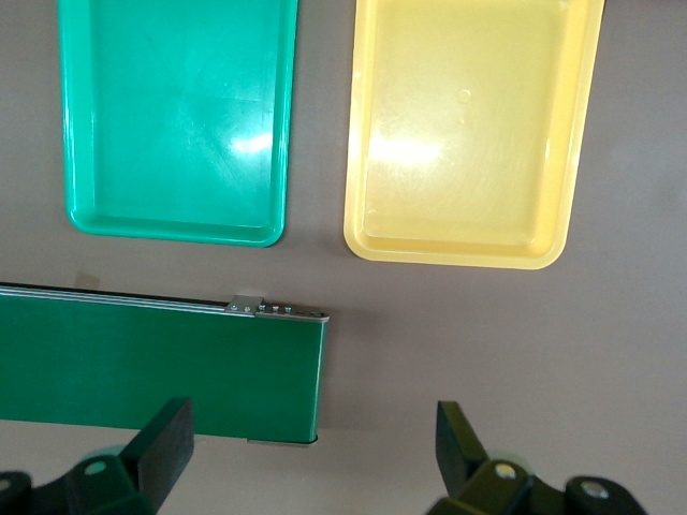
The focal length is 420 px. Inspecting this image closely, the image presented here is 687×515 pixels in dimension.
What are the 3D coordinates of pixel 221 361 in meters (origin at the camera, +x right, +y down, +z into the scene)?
(-0.140, 0.114, 0.465)

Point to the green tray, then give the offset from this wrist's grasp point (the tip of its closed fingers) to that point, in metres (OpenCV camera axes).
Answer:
[177,113], offset (-0.186, -0.231, 0.319)

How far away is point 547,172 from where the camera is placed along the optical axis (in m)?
0.50

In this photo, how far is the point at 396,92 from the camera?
483mm

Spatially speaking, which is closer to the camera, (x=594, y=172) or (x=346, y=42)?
(x=346, y=42)

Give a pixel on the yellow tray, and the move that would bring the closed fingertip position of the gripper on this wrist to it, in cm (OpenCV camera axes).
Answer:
(467, 129), offset (15.5, -21.4, 32.8)

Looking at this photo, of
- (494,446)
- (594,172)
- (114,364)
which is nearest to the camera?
(114,364)

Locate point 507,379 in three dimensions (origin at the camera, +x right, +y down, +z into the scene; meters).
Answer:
(0.215, 0.160, 0.552)

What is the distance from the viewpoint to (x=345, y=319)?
532 mm

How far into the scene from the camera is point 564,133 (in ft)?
1.56

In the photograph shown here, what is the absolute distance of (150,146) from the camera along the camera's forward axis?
0.49m

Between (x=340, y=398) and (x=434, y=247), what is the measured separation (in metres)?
0.23

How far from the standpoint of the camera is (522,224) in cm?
51.4

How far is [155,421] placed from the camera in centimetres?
13.0

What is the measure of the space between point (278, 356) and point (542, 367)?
0.35 meters

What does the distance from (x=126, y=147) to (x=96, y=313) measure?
0.644 ft

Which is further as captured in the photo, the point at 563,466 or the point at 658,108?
the point at 563,466

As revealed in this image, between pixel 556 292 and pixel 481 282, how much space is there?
0.327 feet

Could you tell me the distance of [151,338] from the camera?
1.504ft
